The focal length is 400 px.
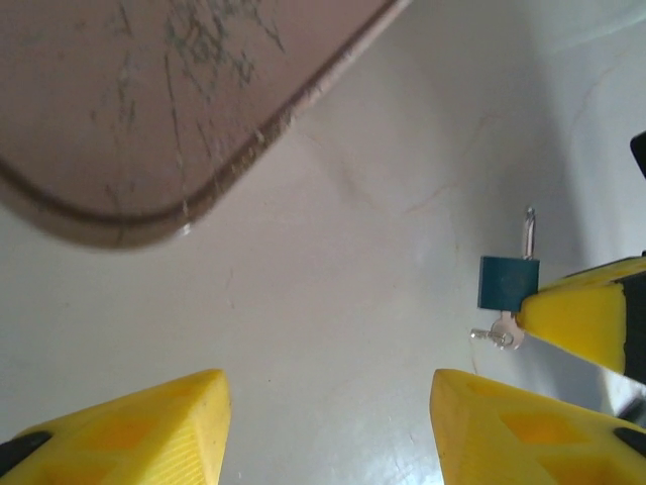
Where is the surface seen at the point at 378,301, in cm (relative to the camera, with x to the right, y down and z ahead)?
(2.6, 2.8, 18.9)

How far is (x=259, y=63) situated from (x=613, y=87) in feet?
1.31

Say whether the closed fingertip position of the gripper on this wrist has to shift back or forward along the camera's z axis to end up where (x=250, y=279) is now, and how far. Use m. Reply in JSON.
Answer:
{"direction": "forward", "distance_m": 0.057}

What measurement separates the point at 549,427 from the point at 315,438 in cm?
12.2

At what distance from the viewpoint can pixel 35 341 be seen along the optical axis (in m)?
0.11

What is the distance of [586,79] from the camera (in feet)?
1.02

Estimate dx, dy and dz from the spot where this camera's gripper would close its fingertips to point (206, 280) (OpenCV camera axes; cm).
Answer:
(-4.3, -2.1, 4.7)

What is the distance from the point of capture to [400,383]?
20.0 centimetres

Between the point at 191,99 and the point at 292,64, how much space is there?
0.02 metres

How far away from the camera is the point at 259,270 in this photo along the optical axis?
6.01 inches

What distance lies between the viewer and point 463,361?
0.757 ft

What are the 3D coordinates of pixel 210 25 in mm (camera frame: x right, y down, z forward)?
(-15, -29, 53)

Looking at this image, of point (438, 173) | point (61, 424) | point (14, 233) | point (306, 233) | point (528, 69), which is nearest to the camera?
point (61, 424)

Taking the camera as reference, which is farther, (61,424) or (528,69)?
(528,69)

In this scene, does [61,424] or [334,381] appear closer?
[61,424]

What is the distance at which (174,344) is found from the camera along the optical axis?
5.32 inches

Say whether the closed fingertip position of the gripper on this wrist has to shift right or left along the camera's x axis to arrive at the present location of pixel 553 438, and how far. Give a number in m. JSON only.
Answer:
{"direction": "right", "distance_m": 0.039}

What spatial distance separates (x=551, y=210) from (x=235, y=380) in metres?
0.25

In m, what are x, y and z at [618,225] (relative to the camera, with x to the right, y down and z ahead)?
(0.269, -0.015, 0.358)

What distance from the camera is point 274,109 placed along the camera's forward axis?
0.06 m

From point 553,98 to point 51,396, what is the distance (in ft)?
1.08

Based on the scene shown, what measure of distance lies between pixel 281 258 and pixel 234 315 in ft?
0.09

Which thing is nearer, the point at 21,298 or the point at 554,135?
the point at 21,298

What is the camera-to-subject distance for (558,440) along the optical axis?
0.223 feet

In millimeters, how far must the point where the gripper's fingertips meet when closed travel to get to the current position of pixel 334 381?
87

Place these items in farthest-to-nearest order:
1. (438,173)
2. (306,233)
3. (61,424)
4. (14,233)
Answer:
(438,173) > (306,233) > (14,233) > (61,424)

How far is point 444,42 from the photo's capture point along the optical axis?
0.21 m
